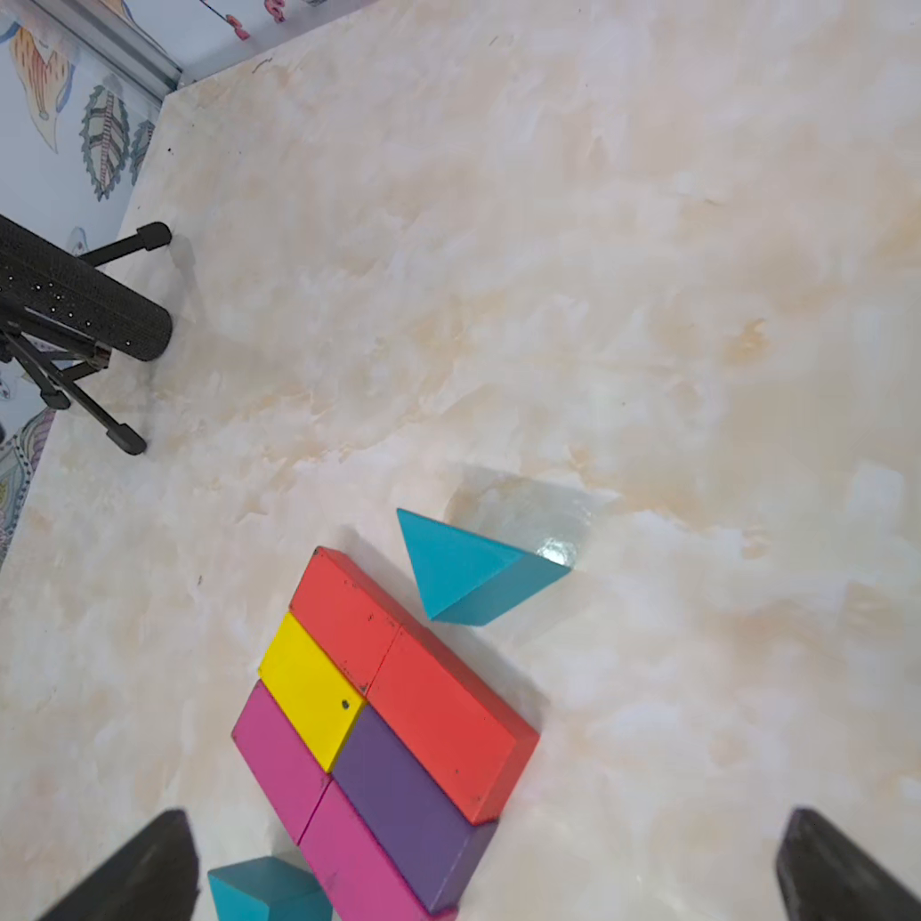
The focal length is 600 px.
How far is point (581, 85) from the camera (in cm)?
24.5
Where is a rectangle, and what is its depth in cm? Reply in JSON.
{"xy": [431, 843], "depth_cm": 18.9}
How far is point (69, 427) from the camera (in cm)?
48.0
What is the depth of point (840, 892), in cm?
7.7
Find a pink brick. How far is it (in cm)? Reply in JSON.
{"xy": [288, 772], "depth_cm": 23.3}
